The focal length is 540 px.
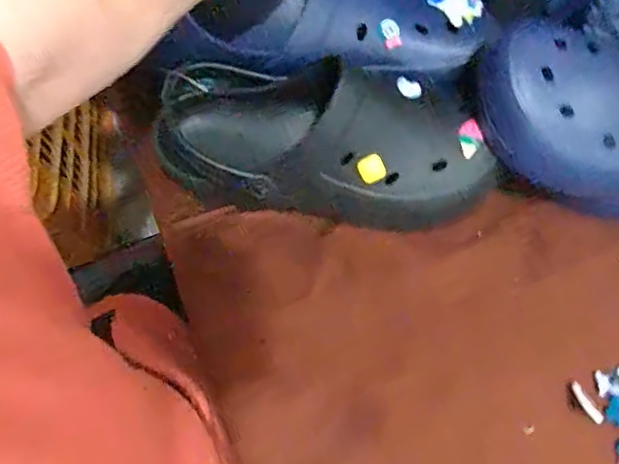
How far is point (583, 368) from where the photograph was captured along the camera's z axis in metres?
0.404

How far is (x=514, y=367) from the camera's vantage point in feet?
1.340

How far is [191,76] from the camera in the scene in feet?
1.409

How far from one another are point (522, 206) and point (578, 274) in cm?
7.0

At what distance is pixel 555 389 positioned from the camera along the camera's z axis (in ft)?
1.311

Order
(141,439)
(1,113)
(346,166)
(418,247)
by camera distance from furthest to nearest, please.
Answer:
(418,247) → (346,166) → (141,439) → (1,113)

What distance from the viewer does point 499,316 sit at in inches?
16.74

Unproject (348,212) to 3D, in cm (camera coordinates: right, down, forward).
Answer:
(3.0, -1.5, 42.5)

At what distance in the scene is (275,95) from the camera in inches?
17.30

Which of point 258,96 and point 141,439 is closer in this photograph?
point 141,439

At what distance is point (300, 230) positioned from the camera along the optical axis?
45.2 centimetres

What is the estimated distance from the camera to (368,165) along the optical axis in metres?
0.398

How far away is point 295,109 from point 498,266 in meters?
0.209

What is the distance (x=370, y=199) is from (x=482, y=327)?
0.134 metres

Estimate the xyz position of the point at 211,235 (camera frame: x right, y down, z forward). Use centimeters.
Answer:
(-8.1, 0.3, 45.2)

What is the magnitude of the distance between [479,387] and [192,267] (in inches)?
9.66

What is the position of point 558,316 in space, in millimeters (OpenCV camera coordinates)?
(195, 66, 422)

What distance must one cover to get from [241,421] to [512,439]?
0.199m

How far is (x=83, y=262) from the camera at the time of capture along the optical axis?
0.436m

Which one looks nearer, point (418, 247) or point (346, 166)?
point (346, 166)

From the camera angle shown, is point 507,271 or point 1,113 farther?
point 507,271

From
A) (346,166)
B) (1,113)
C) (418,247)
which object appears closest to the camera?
(1,113)

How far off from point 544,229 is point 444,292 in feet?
0.335
